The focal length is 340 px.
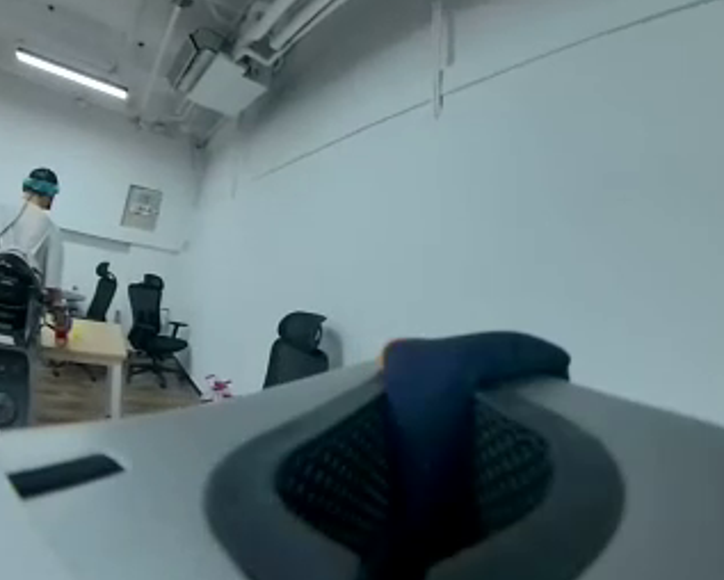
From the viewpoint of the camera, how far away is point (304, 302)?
201.5 centimetres

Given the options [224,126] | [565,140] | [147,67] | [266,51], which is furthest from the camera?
[224,126]

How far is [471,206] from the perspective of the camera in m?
1.14

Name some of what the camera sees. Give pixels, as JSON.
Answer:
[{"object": "dark blue strap", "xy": [421, 521]}]

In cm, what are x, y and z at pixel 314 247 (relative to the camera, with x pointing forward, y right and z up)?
(197.9, -27.4, 23.2)

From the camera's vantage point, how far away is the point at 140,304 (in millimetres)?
3754

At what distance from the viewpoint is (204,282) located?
3.74 metres

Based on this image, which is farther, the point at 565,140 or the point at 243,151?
the point at 243,151

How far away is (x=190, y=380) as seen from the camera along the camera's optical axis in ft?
12.87

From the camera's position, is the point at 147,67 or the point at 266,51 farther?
the point at 147,67

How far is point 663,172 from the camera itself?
644 millimetres

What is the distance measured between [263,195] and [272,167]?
23.0 centimetres

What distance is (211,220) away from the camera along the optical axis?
150.98 inches

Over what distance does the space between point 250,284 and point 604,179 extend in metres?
2.47

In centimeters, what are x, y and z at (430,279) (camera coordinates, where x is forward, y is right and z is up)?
(128.8, 25.3, 3.3)

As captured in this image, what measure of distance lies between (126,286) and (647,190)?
529.5cm

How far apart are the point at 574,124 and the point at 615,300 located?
21.33 inches

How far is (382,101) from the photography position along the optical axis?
5.184ft
